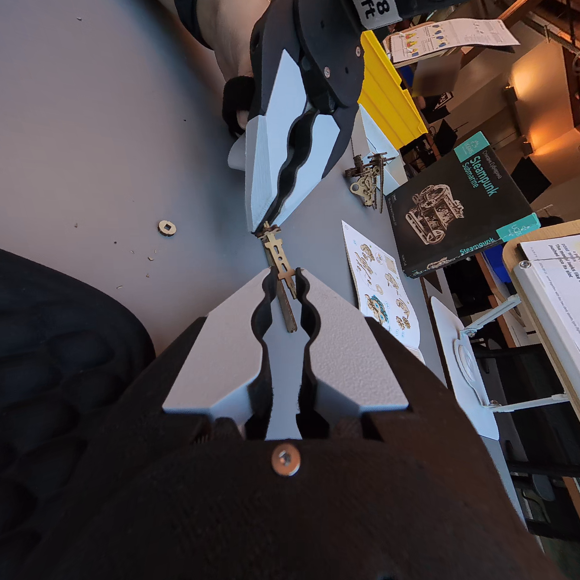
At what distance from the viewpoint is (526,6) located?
344.6 cm

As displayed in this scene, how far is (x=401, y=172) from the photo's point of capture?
590mm

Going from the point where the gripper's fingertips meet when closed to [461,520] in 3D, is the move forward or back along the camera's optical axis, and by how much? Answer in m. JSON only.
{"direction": "back", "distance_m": 0.111}

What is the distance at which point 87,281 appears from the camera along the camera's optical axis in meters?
0.12

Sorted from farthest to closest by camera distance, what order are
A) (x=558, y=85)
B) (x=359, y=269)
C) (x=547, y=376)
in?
(x=558, y=85)
(x=547, y=376)
(x=359, y=269)

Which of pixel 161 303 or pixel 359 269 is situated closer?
pixel 161 303

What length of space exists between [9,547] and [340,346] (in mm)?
109

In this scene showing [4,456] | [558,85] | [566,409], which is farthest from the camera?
[558,85]

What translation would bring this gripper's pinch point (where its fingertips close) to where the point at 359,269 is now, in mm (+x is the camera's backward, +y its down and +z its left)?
(-147, -12, -87)

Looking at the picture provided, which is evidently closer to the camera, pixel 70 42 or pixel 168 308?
pixel 168 308

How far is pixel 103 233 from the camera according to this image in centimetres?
12.9

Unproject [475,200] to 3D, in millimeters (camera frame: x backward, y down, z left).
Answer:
(-360, -133, -274)

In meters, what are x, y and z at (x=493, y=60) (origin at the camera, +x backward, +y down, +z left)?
(-4.911, -4.637, -4.106)

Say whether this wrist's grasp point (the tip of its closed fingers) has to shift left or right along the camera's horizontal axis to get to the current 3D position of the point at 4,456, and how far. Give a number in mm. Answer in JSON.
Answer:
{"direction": "left", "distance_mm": 84}

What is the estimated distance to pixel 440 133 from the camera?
2223 millimetres

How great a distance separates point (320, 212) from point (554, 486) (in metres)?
1.63

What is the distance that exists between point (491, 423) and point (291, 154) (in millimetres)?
525

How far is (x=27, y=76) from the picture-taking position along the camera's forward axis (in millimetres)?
132

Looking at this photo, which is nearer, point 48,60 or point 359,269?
point 48,60

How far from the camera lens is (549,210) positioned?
3.92 metres

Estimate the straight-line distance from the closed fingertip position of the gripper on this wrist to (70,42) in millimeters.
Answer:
203

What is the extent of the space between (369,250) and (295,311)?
19.8cm

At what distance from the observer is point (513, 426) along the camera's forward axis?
1.00 metres

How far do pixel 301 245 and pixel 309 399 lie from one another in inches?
7.36

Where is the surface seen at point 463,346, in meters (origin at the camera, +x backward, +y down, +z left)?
(-0.444, 0.103, -0.316)

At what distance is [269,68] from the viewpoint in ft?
0.44

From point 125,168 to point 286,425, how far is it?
19.2 cm
